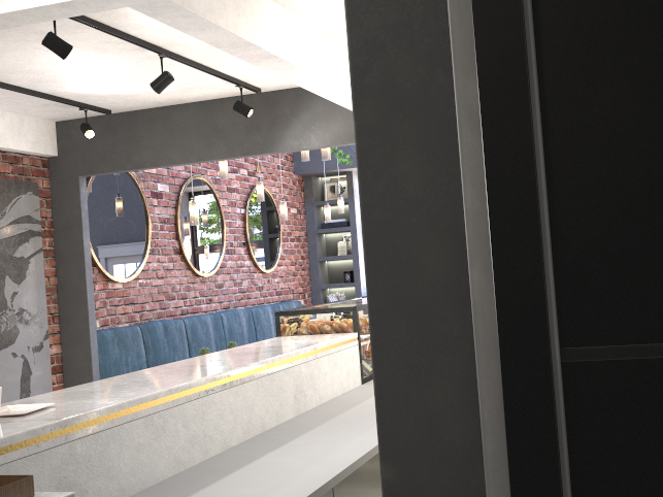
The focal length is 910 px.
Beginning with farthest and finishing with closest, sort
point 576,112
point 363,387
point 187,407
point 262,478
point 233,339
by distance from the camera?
point 233,339 > point 363,387 > point 187,407 > point 262,478 > point 576,112

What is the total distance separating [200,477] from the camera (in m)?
3.10

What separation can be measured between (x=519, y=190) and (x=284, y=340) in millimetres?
4152

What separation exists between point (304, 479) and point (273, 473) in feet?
0.55

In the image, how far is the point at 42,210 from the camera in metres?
7.96

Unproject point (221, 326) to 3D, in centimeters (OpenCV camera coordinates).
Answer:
(-127, 90, 1062)

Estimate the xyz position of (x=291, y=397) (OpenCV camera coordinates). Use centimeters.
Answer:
(-19, 69, 424)

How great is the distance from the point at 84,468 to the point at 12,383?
5.00m

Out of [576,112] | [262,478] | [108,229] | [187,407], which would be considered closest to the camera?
[576,112]

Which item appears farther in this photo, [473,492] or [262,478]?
[262,478]

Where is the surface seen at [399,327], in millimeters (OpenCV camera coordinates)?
(79, 91, 1055)

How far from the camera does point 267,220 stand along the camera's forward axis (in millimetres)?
12550

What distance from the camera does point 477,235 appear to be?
1.00 m

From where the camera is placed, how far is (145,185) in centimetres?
961

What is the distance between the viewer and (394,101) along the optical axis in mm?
1056

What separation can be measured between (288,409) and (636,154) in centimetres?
339

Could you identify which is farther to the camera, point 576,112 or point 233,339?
point 233,339

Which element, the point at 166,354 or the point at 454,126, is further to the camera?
the point at 166,354

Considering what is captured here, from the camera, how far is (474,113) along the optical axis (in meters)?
1.00

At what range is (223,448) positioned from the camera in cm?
355

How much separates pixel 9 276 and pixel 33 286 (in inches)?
12.0

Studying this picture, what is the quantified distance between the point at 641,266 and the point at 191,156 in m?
6.88

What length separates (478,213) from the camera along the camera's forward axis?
39.3 inches
